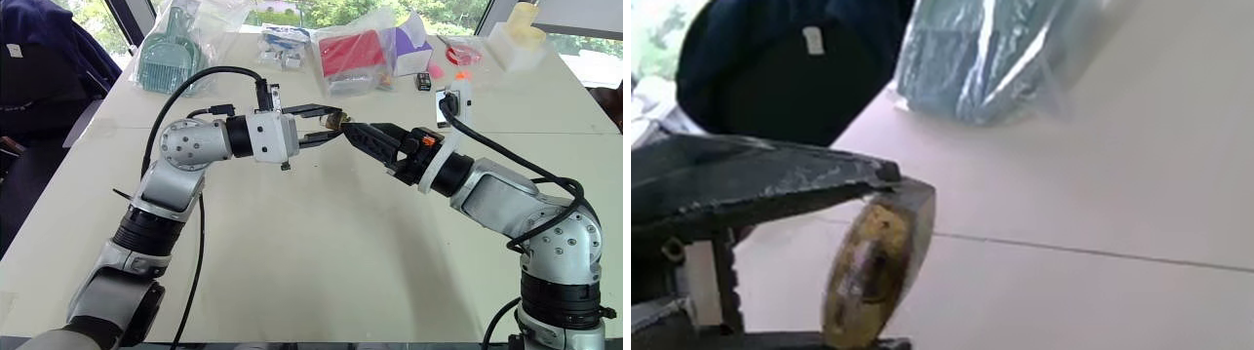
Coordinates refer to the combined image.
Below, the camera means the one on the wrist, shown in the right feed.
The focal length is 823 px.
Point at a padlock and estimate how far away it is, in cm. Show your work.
Position in the image: (874, 268)
Opposite edges: (832, 344), (920, 182)
Span in the image = √((920 − 832)² + (344 − 182)²) = 184 px
Real span ≈ 3.0 cm
Distance = focal length × real span / span in the image = 823 × 3.0 / 184 = 13.4 cm
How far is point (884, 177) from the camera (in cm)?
12.8
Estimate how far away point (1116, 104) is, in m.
0.459
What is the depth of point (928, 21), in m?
0.564
